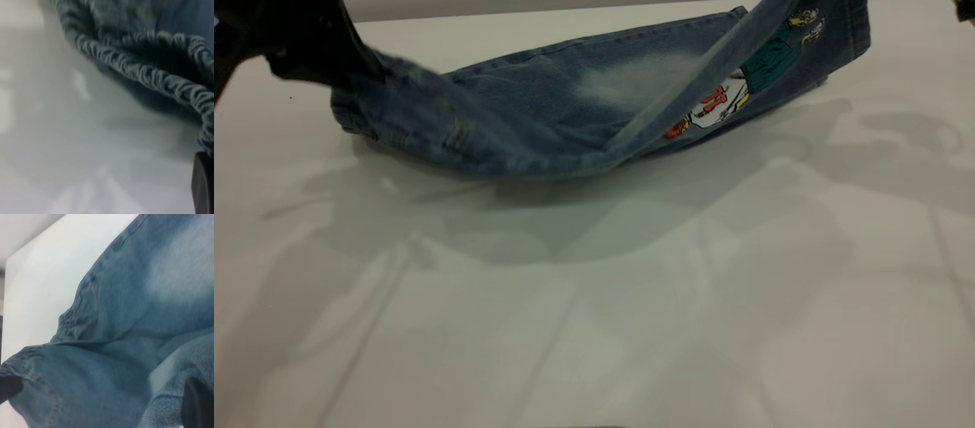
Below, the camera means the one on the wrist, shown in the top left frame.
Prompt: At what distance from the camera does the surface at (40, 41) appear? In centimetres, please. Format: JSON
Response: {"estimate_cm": 20.2}

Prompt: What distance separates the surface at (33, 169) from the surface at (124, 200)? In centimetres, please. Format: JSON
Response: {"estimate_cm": 8.0}

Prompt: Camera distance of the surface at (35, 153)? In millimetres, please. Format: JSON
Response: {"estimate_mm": 202}

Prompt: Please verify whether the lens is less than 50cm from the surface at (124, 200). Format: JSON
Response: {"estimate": true}

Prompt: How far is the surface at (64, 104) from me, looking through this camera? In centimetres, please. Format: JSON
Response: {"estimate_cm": 20.9}

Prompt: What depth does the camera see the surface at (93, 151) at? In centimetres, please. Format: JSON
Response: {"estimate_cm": 21.9}

